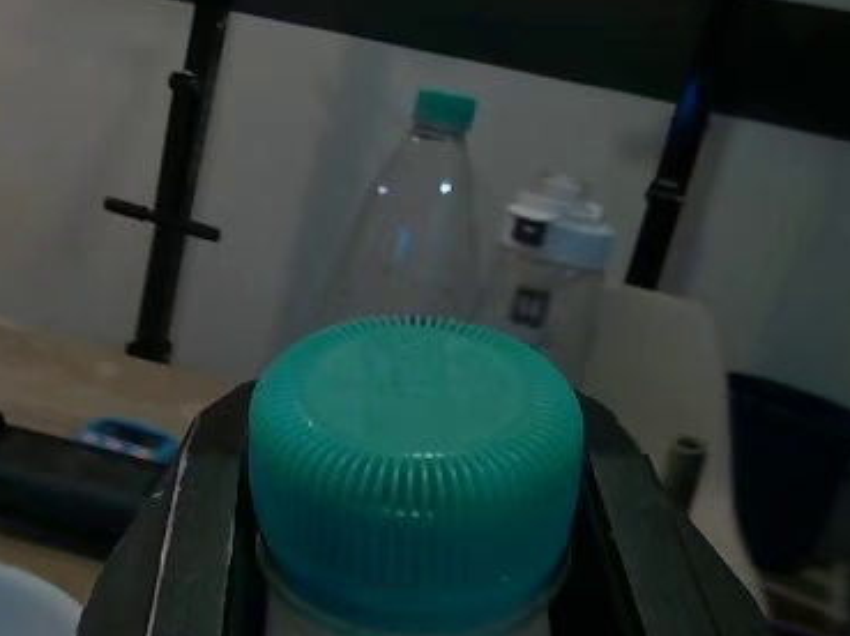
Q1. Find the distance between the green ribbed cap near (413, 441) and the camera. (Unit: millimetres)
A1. 71

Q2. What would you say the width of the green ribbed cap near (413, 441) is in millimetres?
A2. 26

